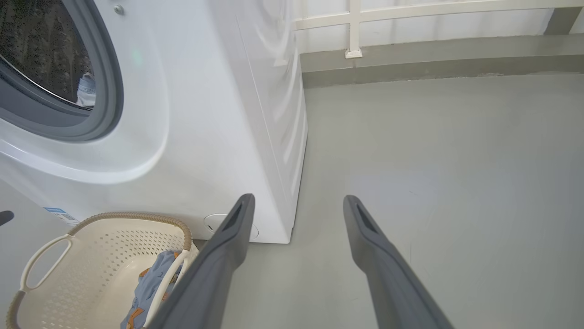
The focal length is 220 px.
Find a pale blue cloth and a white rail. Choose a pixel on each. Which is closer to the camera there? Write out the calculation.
Pale blue cloth: at (86, 89), depth ≈ 36.9 cm
White rail: at (351, 28), depth ≈ 86.6 cm
Comparison: 36.9 < 86.6
Answer: pale blue cloth
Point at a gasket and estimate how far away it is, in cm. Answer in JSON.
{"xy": [107, 92], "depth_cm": 26.8}
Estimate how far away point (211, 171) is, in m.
0.320
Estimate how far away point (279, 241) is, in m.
0.452
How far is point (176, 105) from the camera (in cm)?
24.8
